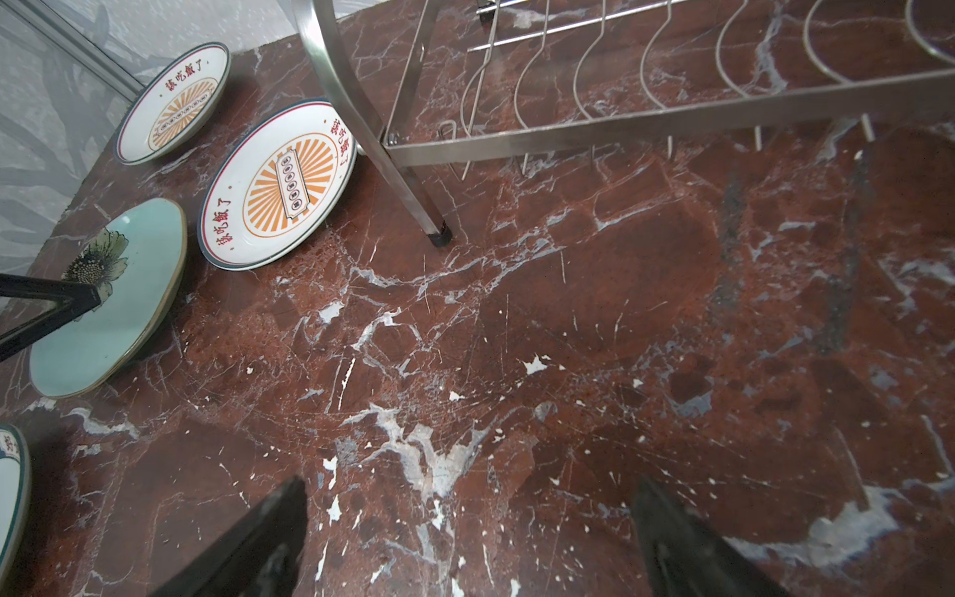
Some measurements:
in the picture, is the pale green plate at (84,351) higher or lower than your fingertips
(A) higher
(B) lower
A
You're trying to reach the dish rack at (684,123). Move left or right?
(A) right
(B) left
A
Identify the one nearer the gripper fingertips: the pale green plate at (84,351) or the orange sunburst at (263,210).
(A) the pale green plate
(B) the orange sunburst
B
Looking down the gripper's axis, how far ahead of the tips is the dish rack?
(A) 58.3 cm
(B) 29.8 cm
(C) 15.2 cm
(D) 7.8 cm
D
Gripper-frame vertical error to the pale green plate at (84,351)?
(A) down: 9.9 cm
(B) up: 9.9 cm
A
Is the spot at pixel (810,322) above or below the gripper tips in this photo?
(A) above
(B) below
A
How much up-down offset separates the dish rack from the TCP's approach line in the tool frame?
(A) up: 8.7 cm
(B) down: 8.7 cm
A
